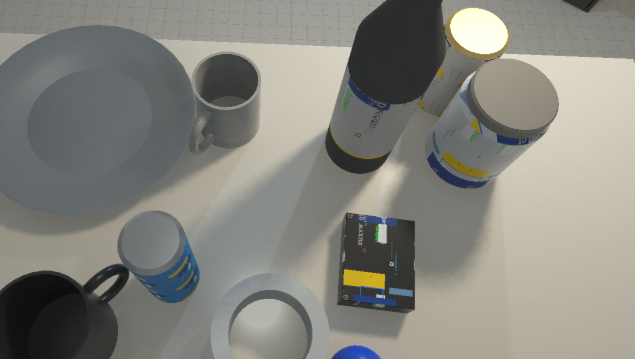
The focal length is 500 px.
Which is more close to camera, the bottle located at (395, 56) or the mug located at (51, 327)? The nearer one is the bottle.
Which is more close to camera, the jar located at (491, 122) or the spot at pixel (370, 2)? The nearer one is the jar located at (491, 122).
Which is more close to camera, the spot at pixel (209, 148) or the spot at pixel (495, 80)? The nearer one is the spot at pixel (495, 80).
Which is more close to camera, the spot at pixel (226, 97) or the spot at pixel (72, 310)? The nearer one is the spot at pixel (72, 310).
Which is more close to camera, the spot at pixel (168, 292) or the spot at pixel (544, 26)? The nearer one is the spot at pixel (168, 292).
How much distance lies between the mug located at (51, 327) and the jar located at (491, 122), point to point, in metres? About 0.457m apart.
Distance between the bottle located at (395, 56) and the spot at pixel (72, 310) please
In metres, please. I get 0.384m.
